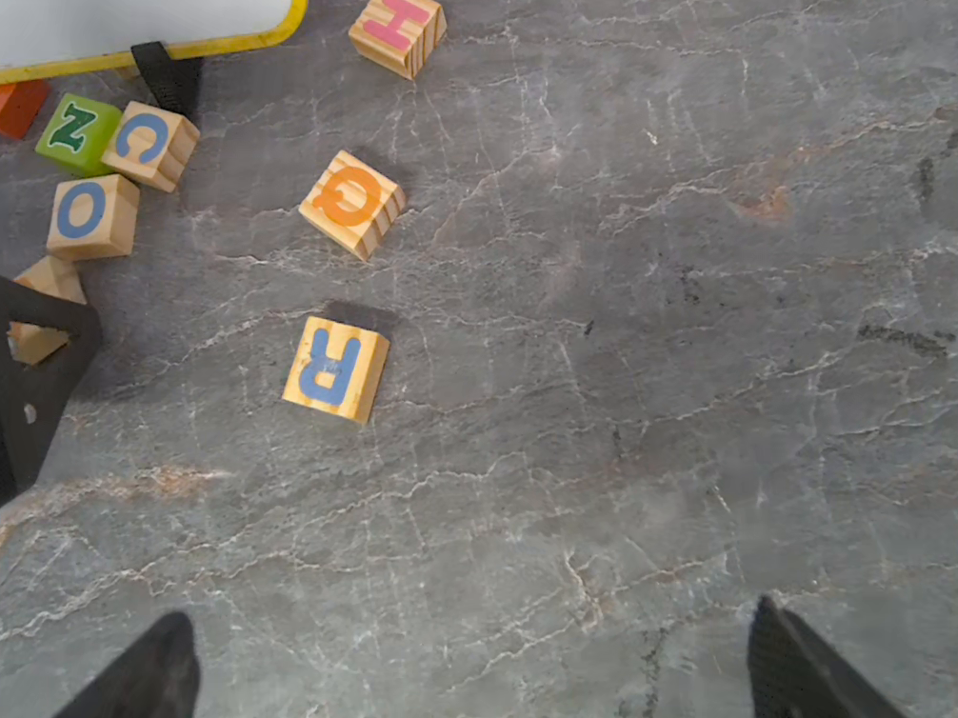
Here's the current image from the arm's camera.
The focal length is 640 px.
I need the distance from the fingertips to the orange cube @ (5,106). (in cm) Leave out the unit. 31.9
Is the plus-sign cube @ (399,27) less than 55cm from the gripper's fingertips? yep
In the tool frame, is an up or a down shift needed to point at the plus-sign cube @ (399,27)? up
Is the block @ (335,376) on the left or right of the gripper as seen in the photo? left
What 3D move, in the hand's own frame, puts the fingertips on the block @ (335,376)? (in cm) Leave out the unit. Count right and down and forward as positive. (-5.0, 4.1, 12.9)
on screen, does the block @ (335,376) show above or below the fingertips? above
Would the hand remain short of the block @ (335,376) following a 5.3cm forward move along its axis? yep
